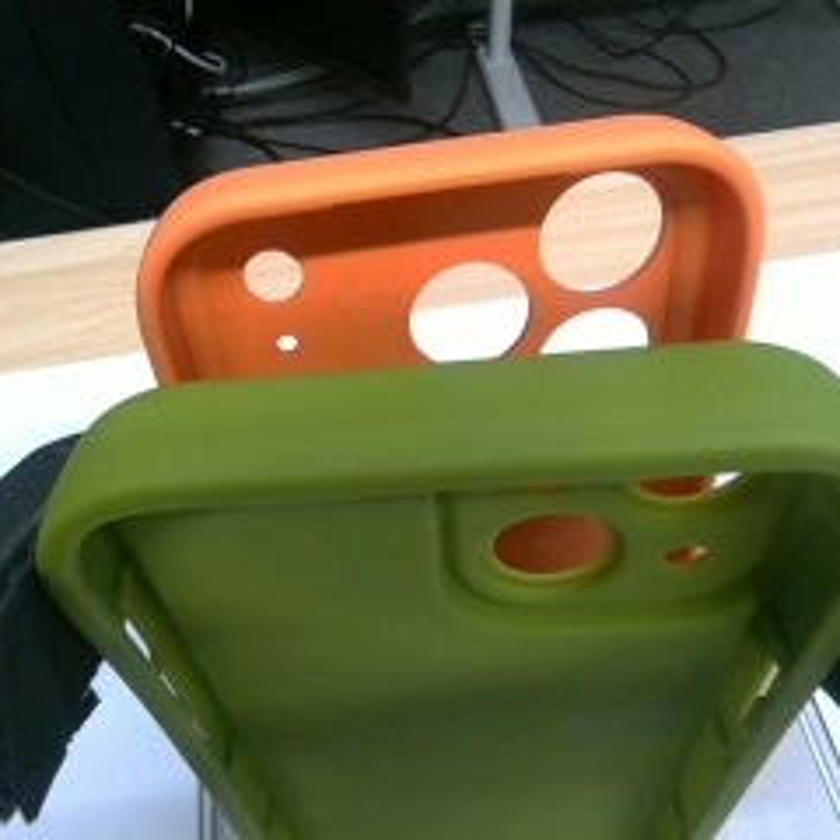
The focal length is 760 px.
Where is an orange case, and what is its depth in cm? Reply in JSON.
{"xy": [393, 215], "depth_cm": 7.7}
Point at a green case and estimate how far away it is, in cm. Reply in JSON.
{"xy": [453, 638], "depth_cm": 8.6}
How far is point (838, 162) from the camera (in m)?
0.327
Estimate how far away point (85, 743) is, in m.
0.196
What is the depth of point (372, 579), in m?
0.079
